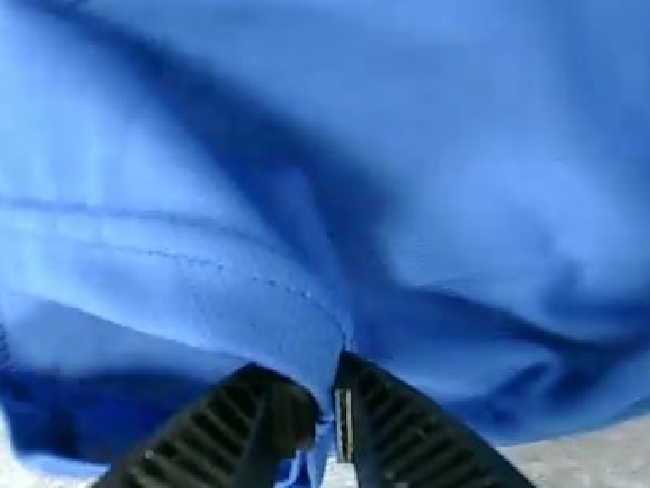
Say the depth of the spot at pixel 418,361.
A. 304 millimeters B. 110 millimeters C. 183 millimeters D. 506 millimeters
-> C. 183 millimeters
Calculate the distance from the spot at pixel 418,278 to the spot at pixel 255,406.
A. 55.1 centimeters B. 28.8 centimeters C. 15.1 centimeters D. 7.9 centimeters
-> D. 7.9 centimeters
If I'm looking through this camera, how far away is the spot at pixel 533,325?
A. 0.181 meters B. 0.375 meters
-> A. 0.181 meters
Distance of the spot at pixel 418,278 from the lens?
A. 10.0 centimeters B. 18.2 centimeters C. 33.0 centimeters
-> B. 18.2 centimeters
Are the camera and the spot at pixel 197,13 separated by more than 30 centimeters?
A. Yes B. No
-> B. No
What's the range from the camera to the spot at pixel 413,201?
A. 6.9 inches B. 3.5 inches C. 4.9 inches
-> A. 6.9 inches
